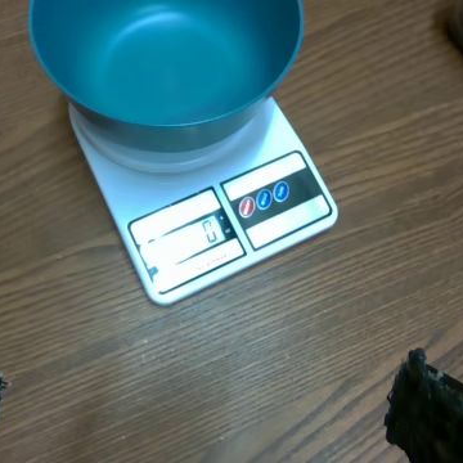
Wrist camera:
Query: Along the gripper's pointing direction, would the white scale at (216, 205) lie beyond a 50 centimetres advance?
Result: No.
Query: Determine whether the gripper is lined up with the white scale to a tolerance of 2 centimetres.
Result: No.
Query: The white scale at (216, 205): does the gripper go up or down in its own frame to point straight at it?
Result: Down.
